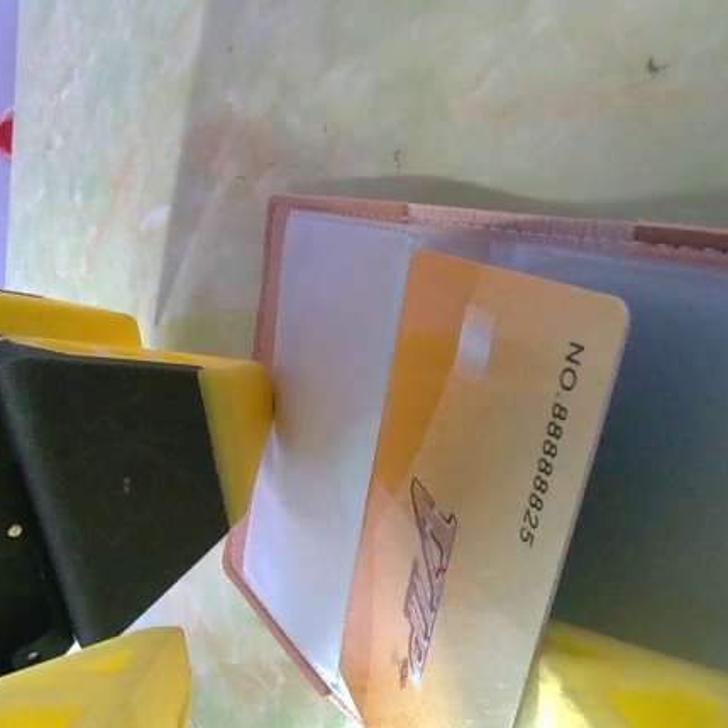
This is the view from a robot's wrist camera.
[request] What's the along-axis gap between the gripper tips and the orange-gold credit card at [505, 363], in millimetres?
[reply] 9 millimetres
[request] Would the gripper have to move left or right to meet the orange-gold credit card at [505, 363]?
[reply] right
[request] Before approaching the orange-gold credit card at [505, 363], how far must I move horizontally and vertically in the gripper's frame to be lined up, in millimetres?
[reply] right: 20 millimetres, then up: 40 millimetres
